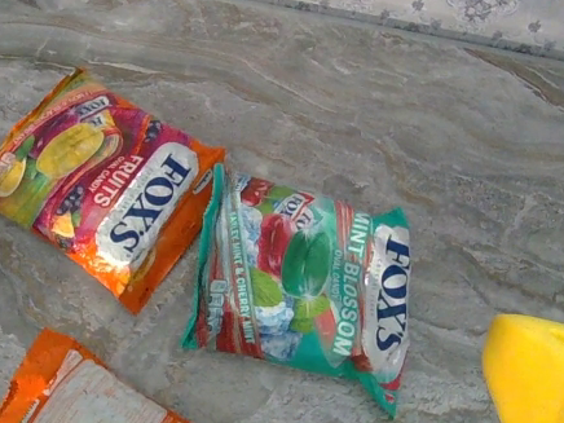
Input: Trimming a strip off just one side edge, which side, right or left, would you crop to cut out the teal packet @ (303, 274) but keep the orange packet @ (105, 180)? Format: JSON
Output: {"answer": "right"}
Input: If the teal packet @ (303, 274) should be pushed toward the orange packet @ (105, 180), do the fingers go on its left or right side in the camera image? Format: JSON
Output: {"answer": "right"}
